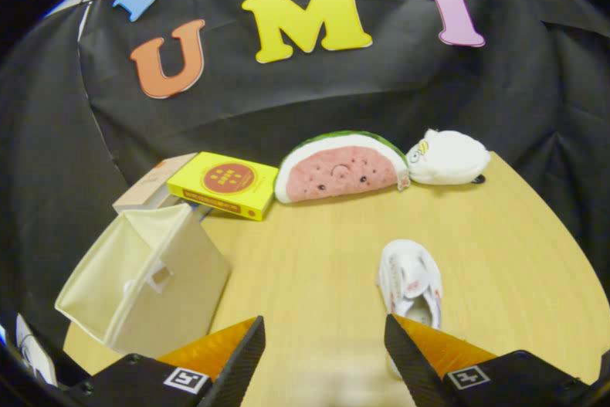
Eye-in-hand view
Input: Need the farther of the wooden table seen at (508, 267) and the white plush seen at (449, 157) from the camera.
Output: The white plush lies farther out.
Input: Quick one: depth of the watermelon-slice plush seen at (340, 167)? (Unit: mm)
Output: It's 510 mm away.
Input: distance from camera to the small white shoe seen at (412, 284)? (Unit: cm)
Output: Its depth is about 25.9 cm.
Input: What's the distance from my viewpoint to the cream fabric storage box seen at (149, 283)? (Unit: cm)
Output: I'd say 23.9 cm.
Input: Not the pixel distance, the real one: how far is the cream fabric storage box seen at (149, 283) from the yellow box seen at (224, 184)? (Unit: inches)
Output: Approximately 14.5 in.
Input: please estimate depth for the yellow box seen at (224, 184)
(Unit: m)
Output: It's 0.561 m away.
